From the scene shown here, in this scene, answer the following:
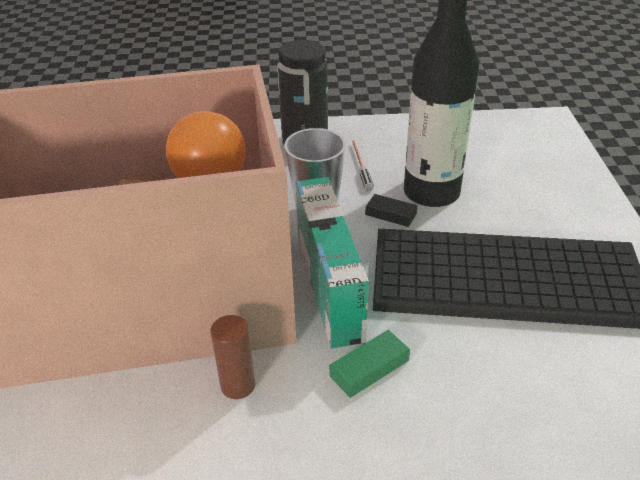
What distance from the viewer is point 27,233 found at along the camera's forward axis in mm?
569

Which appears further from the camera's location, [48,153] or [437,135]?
[437,135]

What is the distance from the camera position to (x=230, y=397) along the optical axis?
26.20 inches

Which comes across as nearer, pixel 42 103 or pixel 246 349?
pixel 246 349

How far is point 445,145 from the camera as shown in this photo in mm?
830

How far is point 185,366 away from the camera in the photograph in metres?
0.70

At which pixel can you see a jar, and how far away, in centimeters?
(302, 87), 91.6 centimeters

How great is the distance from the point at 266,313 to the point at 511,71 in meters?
2.38

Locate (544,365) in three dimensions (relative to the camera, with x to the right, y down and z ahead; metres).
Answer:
(0.227, 0.127, 0.692)

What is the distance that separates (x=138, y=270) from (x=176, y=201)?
8.4cm

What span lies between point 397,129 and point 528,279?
1.198 feet

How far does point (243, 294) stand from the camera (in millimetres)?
660

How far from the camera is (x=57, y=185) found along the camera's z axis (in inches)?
30.18

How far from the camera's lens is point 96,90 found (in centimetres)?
70.3

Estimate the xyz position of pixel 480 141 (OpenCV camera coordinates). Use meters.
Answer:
(0.236, -0.145, 1.009)

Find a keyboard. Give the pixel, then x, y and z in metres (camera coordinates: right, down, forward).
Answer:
(507,278), at (0.209, 0.043, 0.764)

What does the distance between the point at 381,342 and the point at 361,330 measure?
0.082ft

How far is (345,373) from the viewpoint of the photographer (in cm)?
66.4

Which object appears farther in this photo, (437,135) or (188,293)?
(437,135)
